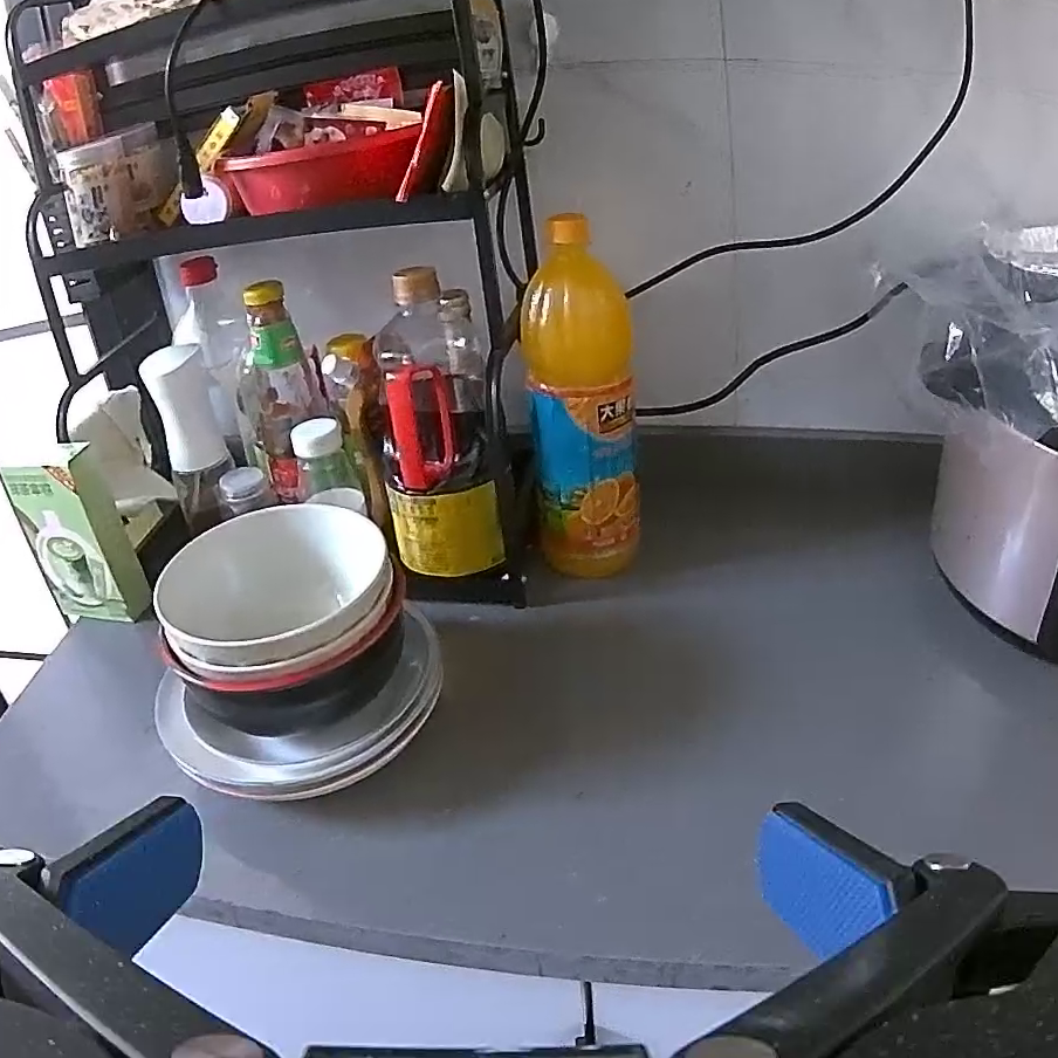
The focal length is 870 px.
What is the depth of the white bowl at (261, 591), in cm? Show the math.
Actual size ≈ 15.4 cm
Opposite edges: (162, 624), (385, 545)
Apparent size = √((385 − 162)² + (624 − 545)²) = 237 px
Depth = focal length × actual size ÷ apparent size = 870 × 15.4 ÷ 237 = 56.5 cm
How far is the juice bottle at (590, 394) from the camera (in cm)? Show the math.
Actual size ≈ 7.5 cm
Opposite edges: (530, 397), (632, 393)
Apparent size = √((632 − 530)² + (397 − 393)²) = 102 px
Depth = focal length × actual size ÷ apparent size = 870 × 7.5 ÷ 102 = 64.0 cm
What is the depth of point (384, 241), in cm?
74.4
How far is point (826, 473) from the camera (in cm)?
76.9
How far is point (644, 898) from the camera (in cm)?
46.9
